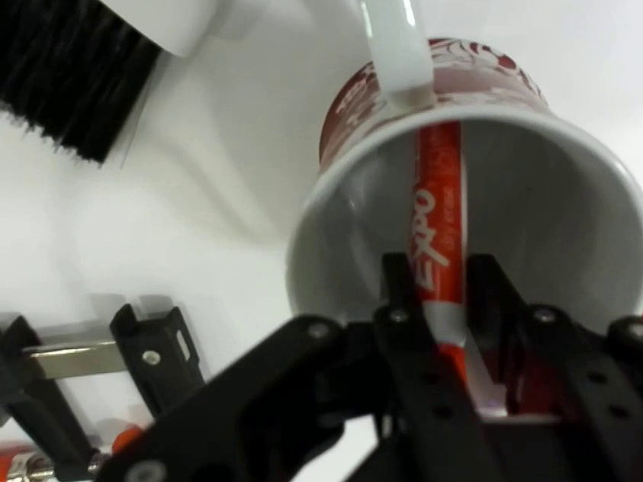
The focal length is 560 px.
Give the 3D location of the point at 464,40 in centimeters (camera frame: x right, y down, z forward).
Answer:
(5.1, -7.2, 19.7)

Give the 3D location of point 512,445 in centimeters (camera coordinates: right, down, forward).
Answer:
(3.1, 3.3, 9.0)

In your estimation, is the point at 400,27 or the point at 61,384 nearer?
the point at 400,27

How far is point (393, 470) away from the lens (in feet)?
0.279

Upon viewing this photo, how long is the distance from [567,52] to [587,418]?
15.4 centimetres

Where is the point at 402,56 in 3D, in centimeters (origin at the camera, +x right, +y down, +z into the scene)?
(1.8, -4.2, 12.6)

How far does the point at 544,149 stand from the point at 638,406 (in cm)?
12.6

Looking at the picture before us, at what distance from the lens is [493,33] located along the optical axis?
196mm

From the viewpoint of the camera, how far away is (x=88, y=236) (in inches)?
9.67

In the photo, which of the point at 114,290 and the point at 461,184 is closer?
the point at 461,184

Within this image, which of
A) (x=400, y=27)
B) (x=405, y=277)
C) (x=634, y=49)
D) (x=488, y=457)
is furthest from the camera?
(x=634, y=49)

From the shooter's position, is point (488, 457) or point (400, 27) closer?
point (488, 457)

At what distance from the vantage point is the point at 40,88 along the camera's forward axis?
0.195 meters

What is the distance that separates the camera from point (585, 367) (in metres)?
0.100

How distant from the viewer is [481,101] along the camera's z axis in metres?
0.125

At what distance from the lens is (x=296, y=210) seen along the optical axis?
23.3 cm

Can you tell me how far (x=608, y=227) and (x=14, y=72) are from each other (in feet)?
0.647

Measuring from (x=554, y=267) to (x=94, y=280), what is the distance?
0.640 feet

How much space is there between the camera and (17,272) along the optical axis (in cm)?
25.8

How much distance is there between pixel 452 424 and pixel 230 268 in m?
0.176

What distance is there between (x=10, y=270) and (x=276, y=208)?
0.128 metres

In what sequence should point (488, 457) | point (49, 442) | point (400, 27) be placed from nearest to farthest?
point (488, 457)
point (400, 27)
point (49, 442)

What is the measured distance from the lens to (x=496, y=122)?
0.207 metres
